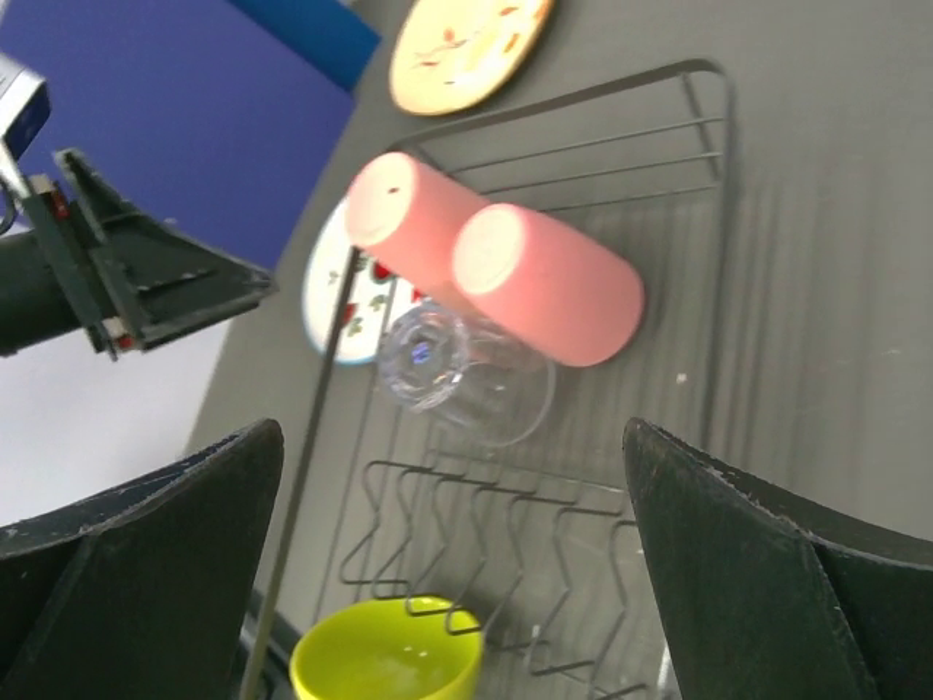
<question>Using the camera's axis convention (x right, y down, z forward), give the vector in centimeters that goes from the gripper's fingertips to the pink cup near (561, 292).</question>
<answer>[5.5, -5.3, 15.5]</answer>
